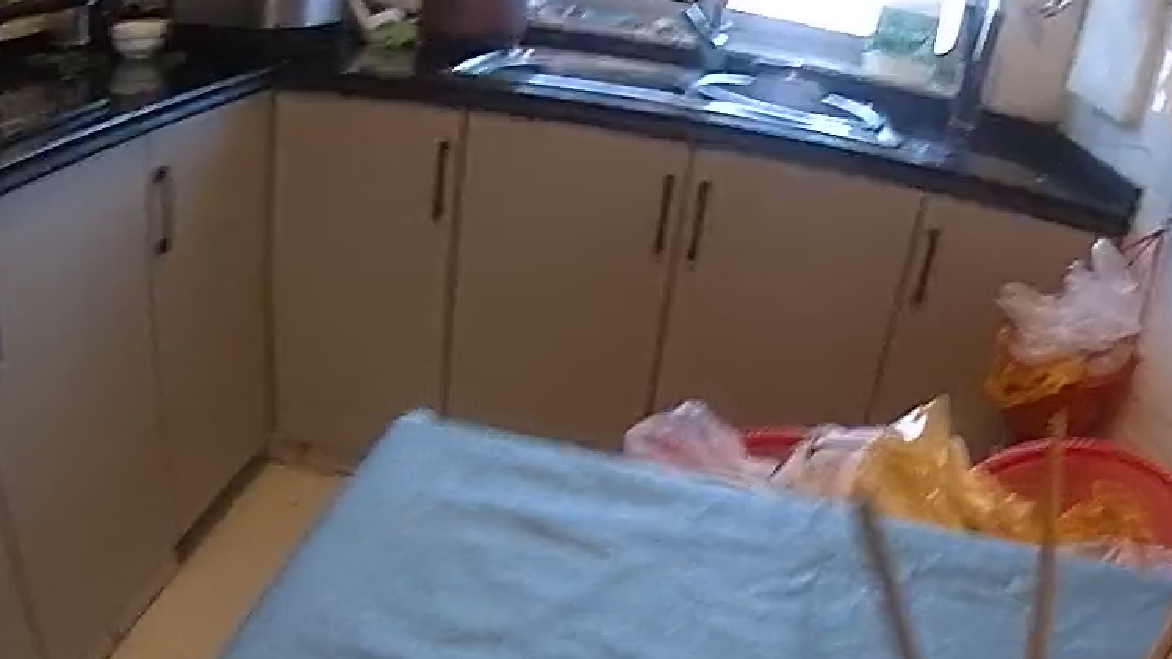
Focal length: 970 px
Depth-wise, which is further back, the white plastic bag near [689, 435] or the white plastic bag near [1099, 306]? The white plastic bag near [1099, 306]
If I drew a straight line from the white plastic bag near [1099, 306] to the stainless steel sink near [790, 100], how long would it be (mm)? ~643 millimetres
